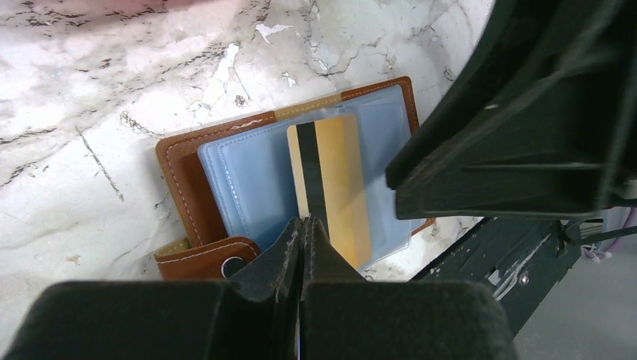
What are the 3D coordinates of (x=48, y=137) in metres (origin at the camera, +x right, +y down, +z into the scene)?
(-0.099, -0.017, 0.117)

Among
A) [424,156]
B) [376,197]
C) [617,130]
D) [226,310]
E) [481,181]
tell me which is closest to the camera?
[226,310]

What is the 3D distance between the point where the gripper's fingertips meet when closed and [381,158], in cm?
6.8

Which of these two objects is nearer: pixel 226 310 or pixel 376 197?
pixel 226 310

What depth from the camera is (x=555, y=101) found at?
122 mm

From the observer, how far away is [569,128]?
4.97 inches

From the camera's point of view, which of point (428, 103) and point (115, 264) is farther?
point (428, 103)

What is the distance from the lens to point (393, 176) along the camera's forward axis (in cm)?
17.1

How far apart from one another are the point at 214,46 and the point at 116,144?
2.39 inches

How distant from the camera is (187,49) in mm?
142

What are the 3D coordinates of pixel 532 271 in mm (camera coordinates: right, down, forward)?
(210, 87, 321)

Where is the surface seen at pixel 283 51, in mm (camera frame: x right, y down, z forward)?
(-20, -68, 167)

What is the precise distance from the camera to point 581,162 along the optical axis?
124 millimetres

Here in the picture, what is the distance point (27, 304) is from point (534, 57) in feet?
0.667

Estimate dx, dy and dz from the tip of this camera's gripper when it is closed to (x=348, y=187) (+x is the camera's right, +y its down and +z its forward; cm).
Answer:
(2.1, -1.7, 2.0)

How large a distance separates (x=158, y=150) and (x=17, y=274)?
0.064 metres

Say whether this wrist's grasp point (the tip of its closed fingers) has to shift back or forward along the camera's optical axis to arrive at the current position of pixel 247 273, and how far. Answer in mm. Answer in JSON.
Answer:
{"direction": "back", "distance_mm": 66}

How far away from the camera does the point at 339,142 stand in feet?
0.535

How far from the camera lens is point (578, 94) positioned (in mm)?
120

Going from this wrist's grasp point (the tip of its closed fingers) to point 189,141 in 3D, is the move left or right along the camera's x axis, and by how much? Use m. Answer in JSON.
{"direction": "left", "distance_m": 0.048}

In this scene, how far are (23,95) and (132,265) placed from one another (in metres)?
0.073

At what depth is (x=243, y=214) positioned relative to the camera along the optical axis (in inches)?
5.41

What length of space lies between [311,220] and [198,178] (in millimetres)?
50

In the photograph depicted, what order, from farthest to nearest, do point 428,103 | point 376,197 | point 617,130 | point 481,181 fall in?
point 428,103
point 376,197
point 481,181
point 617,130

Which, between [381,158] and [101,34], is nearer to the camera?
[101,34]

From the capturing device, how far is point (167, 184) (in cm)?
13.9

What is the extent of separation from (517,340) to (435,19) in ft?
0.986
